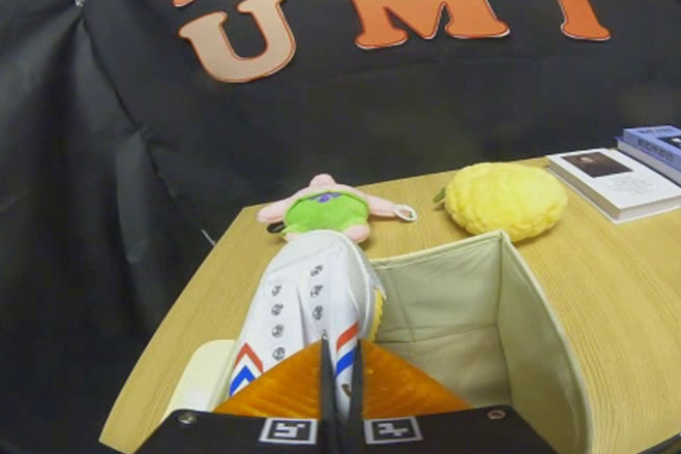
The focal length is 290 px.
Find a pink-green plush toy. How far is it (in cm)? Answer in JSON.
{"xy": [330, 206], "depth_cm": 40.0}
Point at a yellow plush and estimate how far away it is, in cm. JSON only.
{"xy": [501, 195], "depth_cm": 30.8}
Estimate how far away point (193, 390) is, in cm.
24.9
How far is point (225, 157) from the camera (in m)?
0.696
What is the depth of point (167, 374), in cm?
28.5
